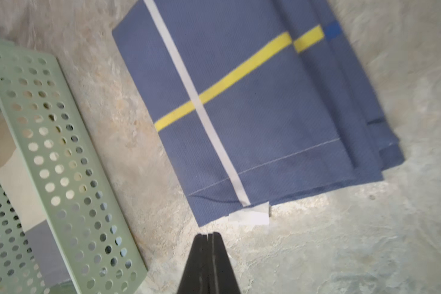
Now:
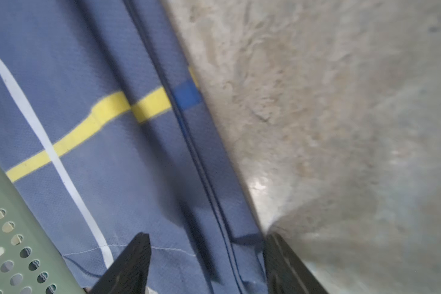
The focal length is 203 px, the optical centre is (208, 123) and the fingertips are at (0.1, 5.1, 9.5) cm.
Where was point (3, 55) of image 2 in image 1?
[173, 31]
